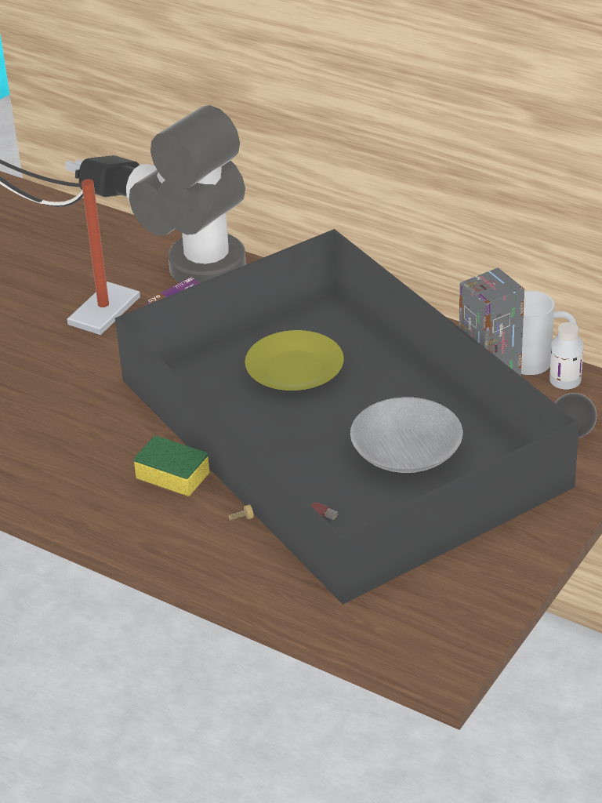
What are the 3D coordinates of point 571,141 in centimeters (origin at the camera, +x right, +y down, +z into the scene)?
(43.9, -42.1, 306.1)

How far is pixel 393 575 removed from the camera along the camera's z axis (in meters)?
2.551

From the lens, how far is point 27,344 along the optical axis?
9.848ft

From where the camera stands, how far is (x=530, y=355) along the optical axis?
9.402ft

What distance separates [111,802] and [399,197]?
1.199 metres

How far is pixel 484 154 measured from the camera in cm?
317.4

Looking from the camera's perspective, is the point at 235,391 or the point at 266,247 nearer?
the point at 235,391

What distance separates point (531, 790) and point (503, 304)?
106.5 cm

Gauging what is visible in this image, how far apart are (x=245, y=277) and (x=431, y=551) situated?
1.991 ft

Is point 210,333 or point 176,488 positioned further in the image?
point 210,333

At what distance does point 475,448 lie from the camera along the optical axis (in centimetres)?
275.4

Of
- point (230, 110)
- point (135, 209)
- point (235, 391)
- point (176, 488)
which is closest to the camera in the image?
point (176, 488)

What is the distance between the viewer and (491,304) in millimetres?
2722

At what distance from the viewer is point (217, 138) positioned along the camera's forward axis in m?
2.973

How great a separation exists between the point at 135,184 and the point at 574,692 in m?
1.291

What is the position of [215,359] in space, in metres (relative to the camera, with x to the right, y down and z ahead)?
(-0.133, -0.065, 2.946)

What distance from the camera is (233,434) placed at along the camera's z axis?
261.9 centimetres
